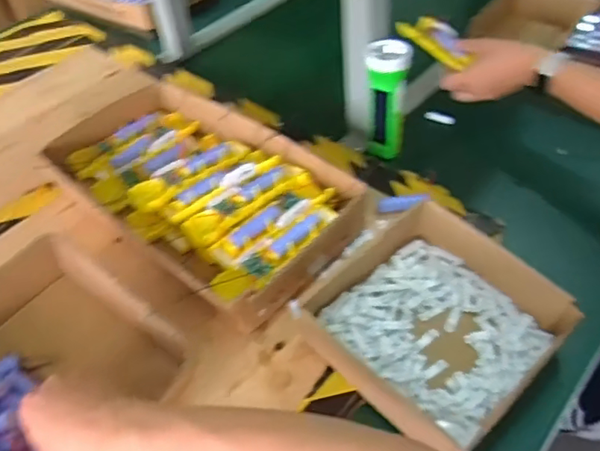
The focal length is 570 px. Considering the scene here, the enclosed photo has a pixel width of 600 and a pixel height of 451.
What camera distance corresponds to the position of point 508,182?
79.2 cm

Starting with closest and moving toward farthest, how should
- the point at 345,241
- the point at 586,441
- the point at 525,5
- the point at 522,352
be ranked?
the point at 522,352 < the point at 345,241 < the point at 525,5 < the point at 586,441

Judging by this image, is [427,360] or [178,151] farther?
[178,151]

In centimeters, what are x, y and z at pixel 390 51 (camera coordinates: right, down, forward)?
(11.4, -22.0, 71.3)

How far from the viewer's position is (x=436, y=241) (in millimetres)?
660

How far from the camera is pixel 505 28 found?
105.2cm

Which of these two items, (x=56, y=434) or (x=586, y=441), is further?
(x=586, y=441)

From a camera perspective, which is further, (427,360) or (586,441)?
(586,441)

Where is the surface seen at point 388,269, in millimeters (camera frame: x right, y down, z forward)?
(102, 50, 650)

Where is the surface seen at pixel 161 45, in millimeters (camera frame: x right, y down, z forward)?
(-260, -339, 1063)

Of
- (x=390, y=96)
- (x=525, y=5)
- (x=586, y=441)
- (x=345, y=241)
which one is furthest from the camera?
(x=586, y=441)

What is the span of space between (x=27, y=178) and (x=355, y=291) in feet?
1.76

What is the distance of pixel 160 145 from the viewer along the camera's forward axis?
81.8 cm

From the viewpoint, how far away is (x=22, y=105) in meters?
0.98

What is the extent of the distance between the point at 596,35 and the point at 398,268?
0.52 meters

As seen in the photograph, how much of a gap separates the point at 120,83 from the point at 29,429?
0.66 m

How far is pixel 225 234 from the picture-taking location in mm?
649

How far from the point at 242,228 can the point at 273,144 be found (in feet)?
0.45

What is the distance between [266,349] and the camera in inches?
23.98

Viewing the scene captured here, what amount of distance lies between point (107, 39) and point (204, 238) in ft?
2.19

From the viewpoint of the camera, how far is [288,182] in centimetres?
70.3

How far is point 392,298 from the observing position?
63.3cm

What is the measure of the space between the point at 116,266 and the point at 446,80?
20.87 inches
